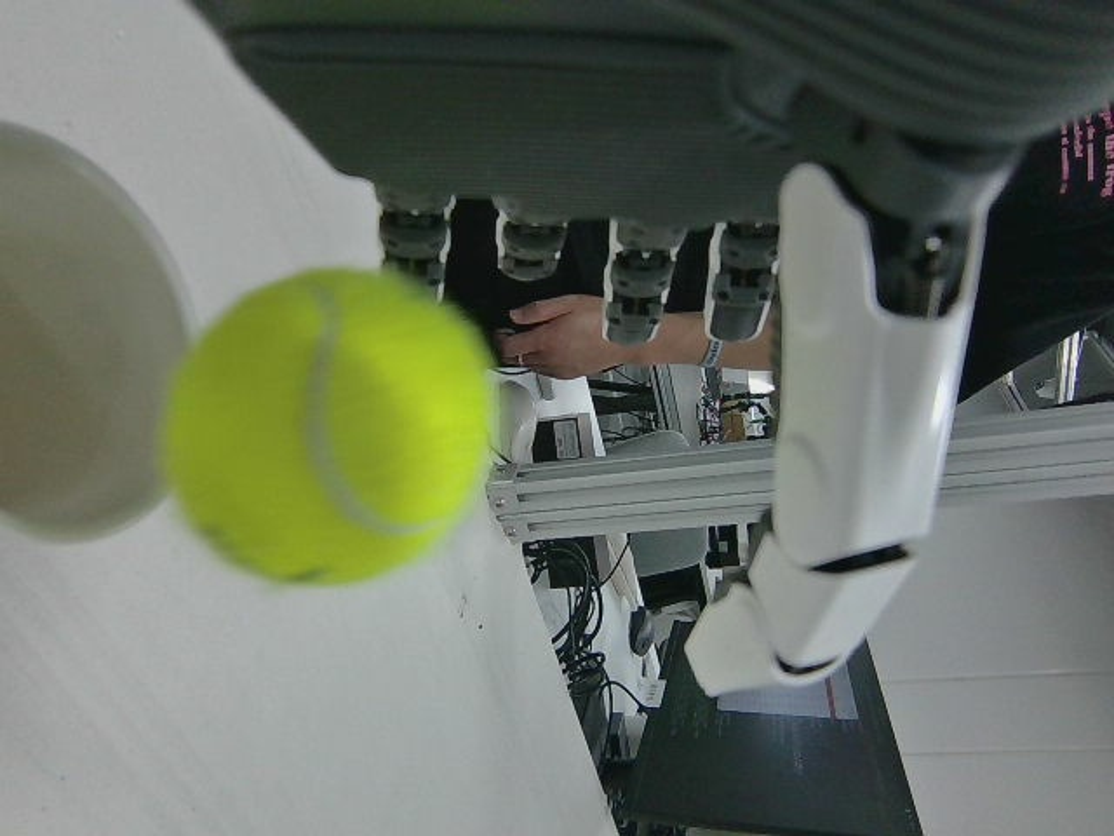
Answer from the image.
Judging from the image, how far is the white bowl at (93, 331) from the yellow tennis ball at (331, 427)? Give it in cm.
15.3 centimeters
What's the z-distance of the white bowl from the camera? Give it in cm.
22.9 centimeters
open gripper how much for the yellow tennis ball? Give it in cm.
4.9 centimeters
